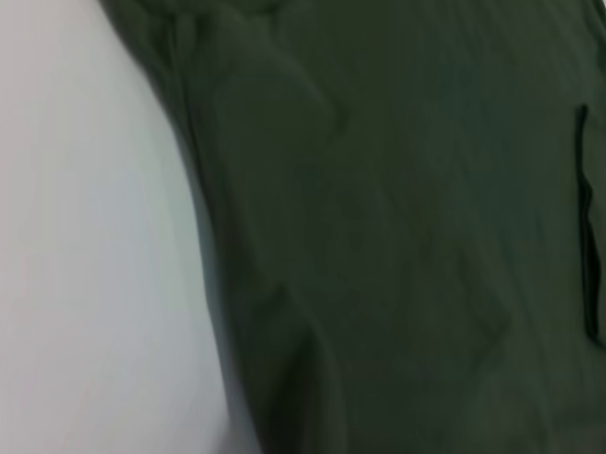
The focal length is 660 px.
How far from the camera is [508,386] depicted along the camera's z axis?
32.6cm

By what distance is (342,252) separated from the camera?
26.6cm

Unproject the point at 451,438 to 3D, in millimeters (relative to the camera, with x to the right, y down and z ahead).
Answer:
(63, 89, 285)

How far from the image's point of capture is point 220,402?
219 mm

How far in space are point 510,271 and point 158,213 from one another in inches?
8.33

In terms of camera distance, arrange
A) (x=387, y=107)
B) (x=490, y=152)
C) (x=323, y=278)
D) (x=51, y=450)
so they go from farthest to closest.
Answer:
(x=490, y=152), (x=387, y=107), (x=323, y=278), (x=51, y=450)

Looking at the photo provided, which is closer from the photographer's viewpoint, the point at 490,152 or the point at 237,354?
the point at 237,354

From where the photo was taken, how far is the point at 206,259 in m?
0.229

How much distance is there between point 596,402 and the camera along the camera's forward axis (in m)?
0.385

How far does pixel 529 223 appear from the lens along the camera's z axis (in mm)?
392

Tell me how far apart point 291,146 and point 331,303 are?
0.062 meters

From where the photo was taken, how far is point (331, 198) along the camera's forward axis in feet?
0.881

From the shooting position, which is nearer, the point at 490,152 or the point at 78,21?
the point at 78,21

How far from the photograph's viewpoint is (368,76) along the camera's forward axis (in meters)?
0.317

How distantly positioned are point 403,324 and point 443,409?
41mm

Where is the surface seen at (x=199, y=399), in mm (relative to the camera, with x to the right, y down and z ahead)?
(-33, 55, 213)

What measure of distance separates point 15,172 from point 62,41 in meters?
0.049

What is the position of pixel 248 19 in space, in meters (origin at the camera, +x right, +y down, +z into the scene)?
(-0.022, -0.083, 0.267)

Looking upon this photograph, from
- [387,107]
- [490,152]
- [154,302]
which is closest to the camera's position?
[154,302]

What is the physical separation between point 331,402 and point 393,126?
0.140m

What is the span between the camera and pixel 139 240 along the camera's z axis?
21.3cm

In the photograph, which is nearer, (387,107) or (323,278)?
(323,278)

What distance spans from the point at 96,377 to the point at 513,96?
1.072 ft
